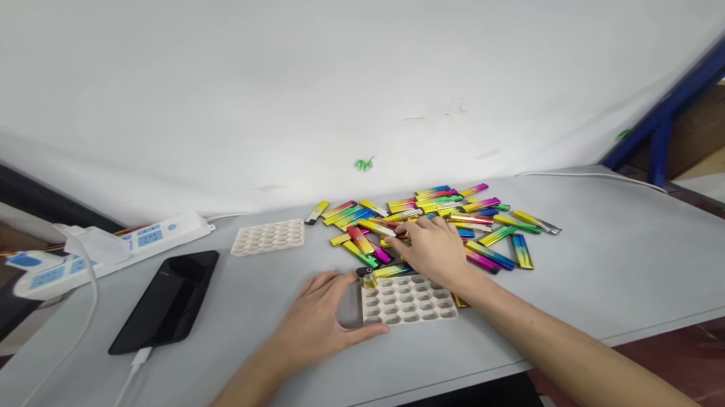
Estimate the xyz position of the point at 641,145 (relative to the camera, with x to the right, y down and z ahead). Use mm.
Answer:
(672, -186, 458)

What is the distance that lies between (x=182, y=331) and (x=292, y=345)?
174 millimetres

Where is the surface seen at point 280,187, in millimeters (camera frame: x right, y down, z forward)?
(-164, -43, 467)

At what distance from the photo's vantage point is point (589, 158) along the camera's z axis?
0.487 m

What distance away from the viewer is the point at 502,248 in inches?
13.40

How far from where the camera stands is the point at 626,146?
471 mm

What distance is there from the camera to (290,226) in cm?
42.9

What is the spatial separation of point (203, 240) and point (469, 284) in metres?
0.464

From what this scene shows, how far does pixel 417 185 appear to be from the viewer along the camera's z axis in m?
0.499

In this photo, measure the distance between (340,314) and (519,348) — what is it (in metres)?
0.208

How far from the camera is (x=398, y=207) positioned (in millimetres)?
439

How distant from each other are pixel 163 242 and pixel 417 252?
440mm

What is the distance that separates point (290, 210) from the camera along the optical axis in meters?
0.493

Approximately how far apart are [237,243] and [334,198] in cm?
21.0

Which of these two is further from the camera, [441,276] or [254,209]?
[254,209]

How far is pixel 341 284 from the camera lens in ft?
0.874

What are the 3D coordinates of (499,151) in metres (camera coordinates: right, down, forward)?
(0.294, -0.148, 0.440)

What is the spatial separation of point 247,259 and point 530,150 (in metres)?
0.620

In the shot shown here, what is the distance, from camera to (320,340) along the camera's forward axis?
232mm
